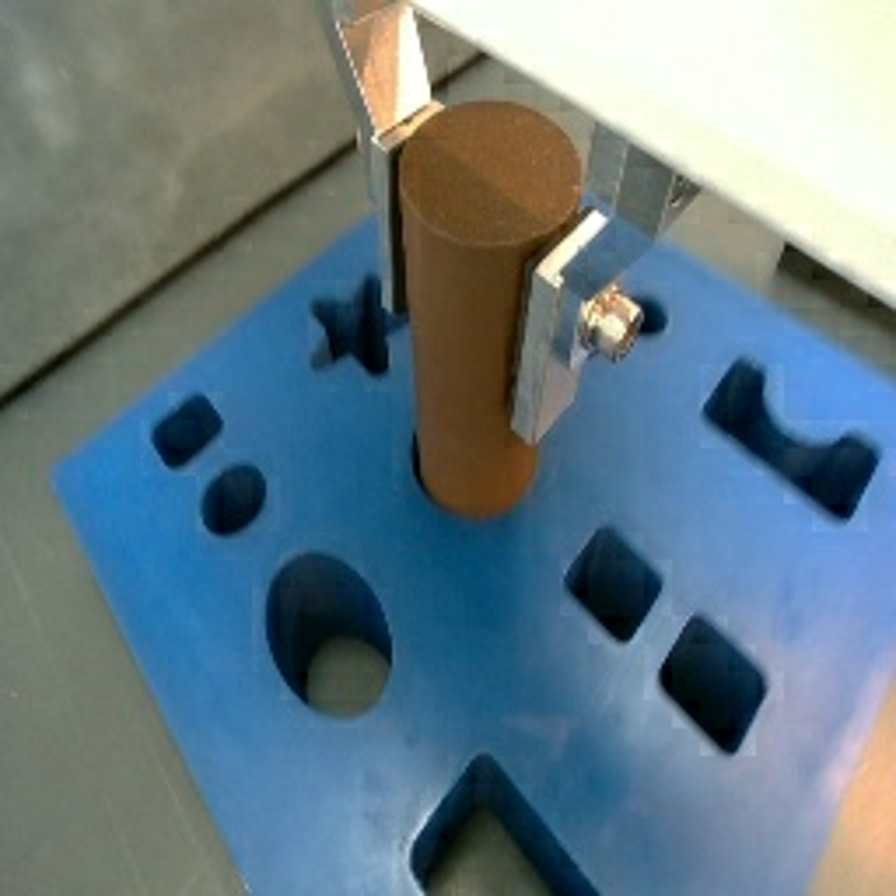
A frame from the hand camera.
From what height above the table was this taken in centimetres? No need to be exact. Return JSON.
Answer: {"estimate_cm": 20}
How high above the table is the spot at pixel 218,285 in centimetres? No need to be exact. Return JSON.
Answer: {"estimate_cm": 0}
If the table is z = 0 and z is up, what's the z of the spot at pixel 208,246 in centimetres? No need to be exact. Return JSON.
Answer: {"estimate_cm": 0}
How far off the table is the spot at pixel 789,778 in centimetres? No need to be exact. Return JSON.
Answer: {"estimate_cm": 5}
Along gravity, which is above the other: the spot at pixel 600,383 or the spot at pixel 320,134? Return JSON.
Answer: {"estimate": "spot at pixel 600,383"}
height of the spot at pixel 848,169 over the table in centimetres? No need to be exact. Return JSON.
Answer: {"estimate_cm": 16}
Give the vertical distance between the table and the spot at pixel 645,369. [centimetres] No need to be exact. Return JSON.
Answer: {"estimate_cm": 5}
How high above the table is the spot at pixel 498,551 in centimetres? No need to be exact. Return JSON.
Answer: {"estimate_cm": 5}
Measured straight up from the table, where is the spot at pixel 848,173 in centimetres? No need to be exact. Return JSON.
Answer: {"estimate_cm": 16}
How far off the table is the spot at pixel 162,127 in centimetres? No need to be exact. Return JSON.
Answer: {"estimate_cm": 5}
